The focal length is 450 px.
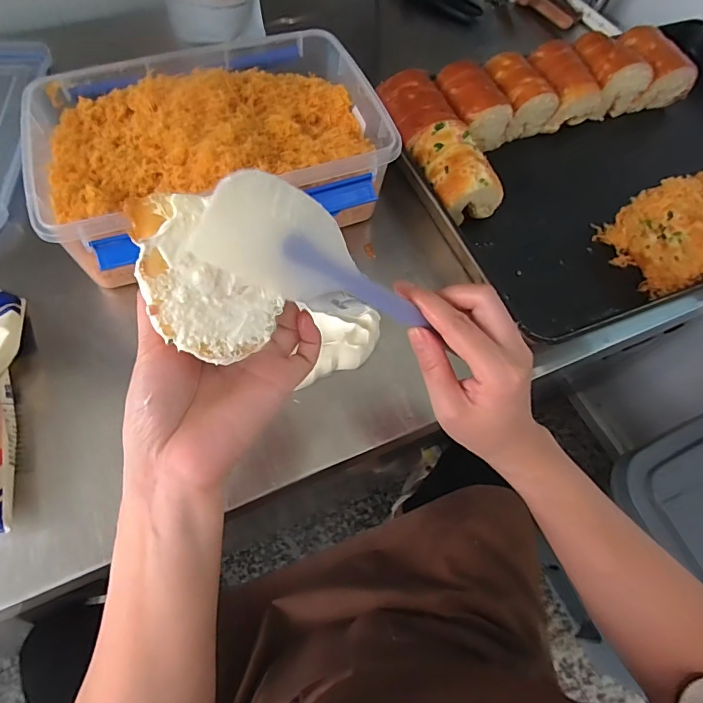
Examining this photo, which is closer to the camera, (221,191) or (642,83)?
(221,191)

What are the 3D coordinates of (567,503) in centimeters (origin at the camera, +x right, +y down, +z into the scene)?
(14.5, 10.1, 33.2)

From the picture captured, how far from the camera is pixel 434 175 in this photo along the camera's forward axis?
513 millimetres

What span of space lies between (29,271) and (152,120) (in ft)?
0.742

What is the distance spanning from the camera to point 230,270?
0.223m

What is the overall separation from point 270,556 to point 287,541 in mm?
53

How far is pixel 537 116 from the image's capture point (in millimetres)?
596

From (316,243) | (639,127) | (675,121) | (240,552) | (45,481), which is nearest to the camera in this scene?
(316,243)

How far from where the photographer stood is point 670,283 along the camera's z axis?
1.679 ft

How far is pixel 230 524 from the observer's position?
1107 millimetres

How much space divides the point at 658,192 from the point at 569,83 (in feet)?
0.683

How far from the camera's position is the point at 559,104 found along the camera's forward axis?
60.0cm

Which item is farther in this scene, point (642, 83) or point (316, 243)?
point (642, 83)

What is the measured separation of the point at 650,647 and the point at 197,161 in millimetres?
527

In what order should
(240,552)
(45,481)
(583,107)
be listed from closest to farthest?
(45,481)
(583,107)
(240,552)

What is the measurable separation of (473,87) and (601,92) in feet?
0.635

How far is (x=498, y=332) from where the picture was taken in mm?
302

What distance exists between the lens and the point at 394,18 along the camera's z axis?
0.854 metres

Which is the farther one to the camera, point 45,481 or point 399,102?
point 399,102

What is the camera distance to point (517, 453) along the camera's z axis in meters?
0.325

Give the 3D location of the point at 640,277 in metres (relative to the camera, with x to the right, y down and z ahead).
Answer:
(0.329, -0.089, 0.542)

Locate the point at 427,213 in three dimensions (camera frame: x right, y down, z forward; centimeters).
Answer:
(9.1, -17.2, 55.3)

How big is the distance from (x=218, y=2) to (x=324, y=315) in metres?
0.514
